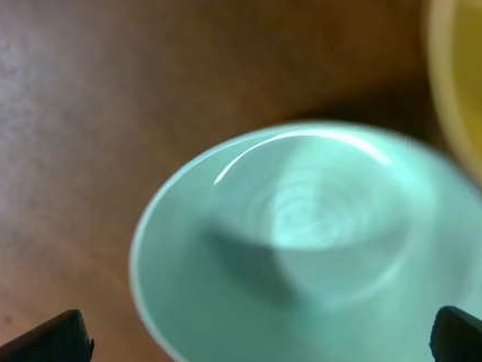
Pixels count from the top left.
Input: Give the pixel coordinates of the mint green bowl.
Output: (318, 254)
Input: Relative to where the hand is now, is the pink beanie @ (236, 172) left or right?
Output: not visible
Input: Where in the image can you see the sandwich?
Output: no sandwich visible
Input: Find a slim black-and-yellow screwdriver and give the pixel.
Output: no slim black-and-yellow screwdriver visible
